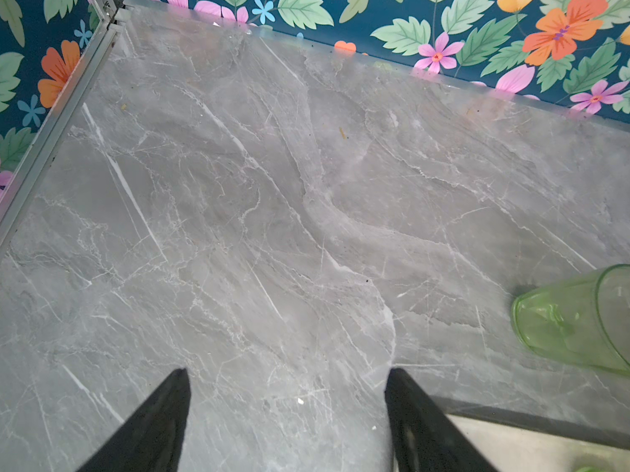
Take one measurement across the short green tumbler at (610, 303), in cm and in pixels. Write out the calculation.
Actual size ≈ 7.9 cm
Endpoints: (597, 367), (619, 264)
Apparent size = √((619 - 597)² + (367 - 264)²) = 105 px
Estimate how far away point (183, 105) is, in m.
0.343
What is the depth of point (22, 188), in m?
0.300
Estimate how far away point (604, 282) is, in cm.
22.6
